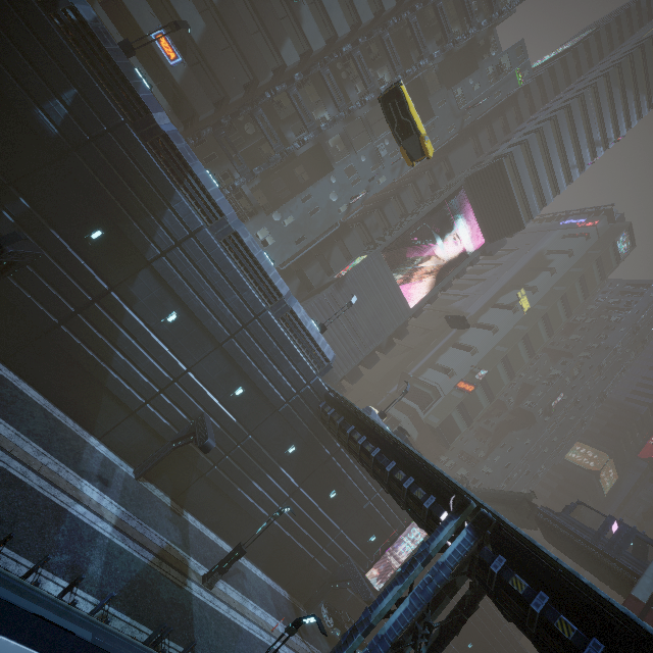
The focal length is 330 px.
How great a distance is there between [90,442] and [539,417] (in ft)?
231

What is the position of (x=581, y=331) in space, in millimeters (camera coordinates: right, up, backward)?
(55894, -1008, -71688)

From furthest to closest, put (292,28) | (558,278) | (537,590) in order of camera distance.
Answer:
(558,278), (292,28), (537,590)

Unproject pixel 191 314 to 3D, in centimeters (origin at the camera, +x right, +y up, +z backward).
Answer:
(-794, 69, -1919)

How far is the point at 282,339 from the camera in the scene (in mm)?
21562

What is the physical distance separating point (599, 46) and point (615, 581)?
71670 mm

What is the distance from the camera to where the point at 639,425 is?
259 ft

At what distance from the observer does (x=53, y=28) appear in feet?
48.2

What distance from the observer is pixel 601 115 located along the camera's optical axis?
4425 cm

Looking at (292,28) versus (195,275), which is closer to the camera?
(195,275)

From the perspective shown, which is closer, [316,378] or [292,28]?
[316,378]

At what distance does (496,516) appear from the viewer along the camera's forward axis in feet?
37.7

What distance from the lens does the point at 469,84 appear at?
39.8 metres

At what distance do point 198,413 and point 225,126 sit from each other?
79.1 feet

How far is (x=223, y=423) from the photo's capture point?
68.3ft

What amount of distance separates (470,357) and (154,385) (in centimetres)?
5234

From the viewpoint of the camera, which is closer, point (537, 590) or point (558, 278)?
point (537, 590)

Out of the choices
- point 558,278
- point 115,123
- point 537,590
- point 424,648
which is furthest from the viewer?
point 558,278

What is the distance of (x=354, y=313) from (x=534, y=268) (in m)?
50.8

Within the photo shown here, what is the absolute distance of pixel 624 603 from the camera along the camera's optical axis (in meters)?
24.0

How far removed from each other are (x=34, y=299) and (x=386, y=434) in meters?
19.2

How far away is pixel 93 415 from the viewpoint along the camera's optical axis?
17.9m

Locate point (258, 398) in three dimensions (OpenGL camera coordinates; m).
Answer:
(-4.52, -4.79, -21.75)
